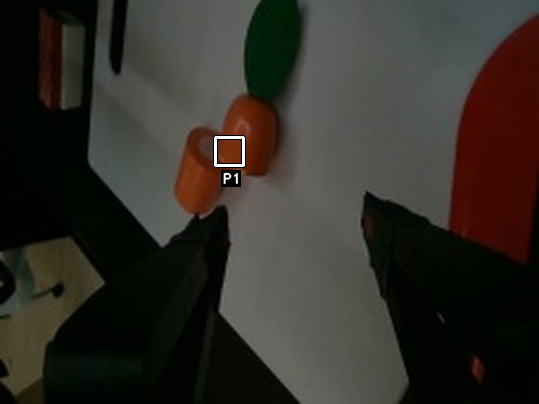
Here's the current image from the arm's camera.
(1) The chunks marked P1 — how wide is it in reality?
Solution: 3.8 centimeters or so.
